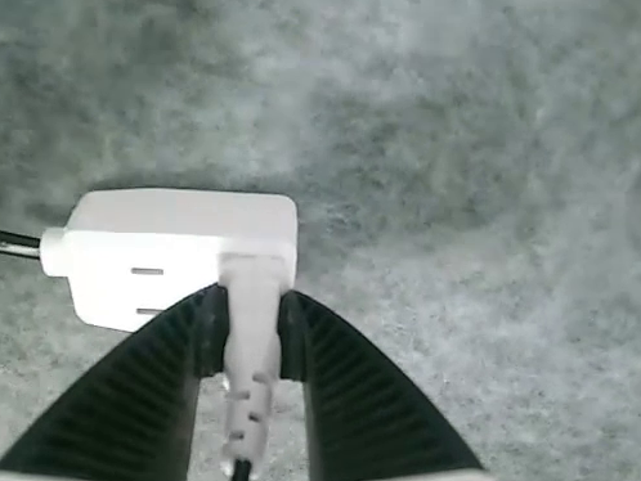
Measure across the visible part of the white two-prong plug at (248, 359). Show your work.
Real size ≈ 1.1 cm
Edges: (224, 359), (278, 359)
Size in pixels = 278 - 224 = 54 px
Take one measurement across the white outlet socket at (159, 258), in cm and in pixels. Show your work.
Real size ≈ 6.0 cm
Edges: (43, 265), (296, 251)
Size in pixels = sqrt((296 - 43)^2 + (265 - 251)^2) = 253 px
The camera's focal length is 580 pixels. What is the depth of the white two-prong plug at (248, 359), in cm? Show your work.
Distance = focal length * real size / size in pixels = 580 * 1.1 / 54 = 11.8 cm
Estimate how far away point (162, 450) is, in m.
0.084
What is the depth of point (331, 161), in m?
0.127
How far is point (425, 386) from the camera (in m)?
0.167
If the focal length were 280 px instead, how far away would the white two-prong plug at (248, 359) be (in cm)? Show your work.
Distance = focal length * real size / size in pixels = 280 * 1.1 / 54 = 5.7 cm
